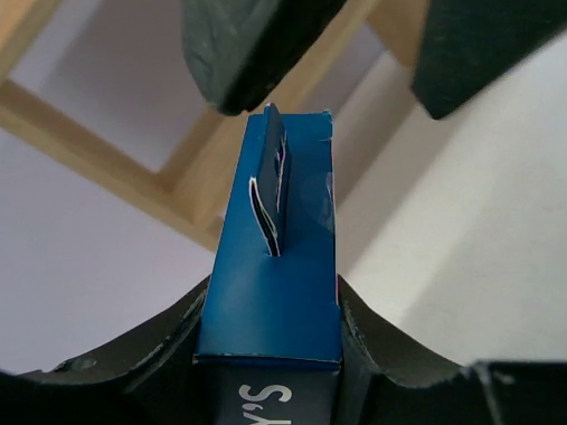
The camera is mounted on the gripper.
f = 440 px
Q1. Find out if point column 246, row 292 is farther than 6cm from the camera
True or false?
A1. true

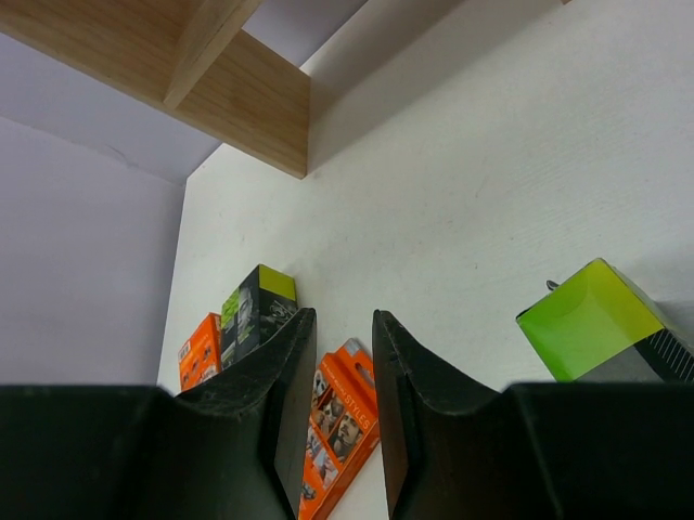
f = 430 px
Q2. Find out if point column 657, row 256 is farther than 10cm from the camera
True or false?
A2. true

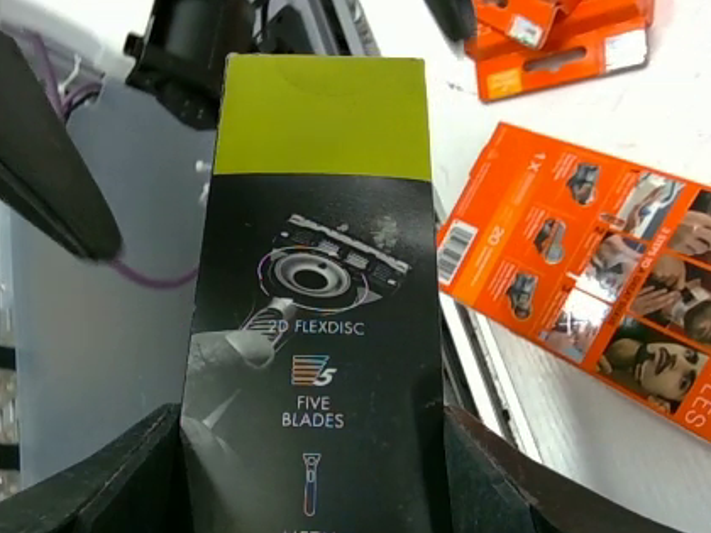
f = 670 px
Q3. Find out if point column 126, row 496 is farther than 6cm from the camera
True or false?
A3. true

